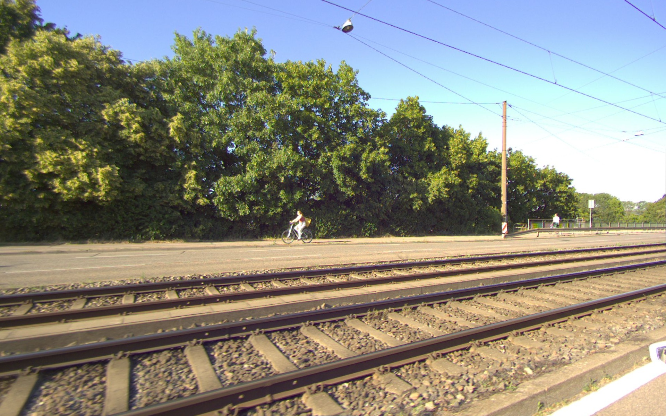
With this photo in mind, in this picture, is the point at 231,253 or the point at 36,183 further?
the point at 36,183

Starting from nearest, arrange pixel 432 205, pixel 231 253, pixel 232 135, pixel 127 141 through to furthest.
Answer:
pixel 231 253 → pixel 127 141 → pixel 232 135 → pixel 432 205

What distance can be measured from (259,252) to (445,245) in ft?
30.5

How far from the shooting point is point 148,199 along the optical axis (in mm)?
18746

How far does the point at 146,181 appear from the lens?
19.2m

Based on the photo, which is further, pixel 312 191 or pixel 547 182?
pixel 547 182

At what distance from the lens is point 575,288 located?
6702mm

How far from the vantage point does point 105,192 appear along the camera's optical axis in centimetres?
1640

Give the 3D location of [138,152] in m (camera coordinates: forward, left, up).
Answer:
(18.37, 10.60, 2.99)

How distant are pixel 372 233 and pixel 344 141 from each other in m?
6.54

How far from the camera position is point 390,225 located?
25216 mm

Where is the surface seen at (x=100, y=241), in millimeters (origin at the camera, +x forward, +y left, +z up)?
(17369, 11981, -1521)

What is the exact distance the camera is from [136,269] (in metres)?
9.22

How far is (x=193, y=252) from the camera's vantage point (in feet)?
46.1

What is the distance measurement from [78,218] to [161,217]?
3.72 m

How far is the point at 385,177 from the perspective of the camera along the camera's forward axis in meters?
24.8

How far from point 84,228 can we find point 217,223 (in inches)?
254

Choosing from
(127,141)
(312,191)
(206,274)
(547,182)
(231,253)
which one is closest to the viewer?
(206,274)

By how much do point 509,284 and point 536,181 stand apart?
3373 cm

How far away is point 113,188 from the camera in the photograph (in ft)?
57.0

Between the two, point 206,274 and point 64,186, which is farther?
point 64,186

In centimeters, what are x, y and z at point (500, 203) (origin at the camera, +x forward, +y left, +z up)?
(3249, -1563, 66)

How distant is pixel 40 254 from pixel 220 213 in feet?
26.4
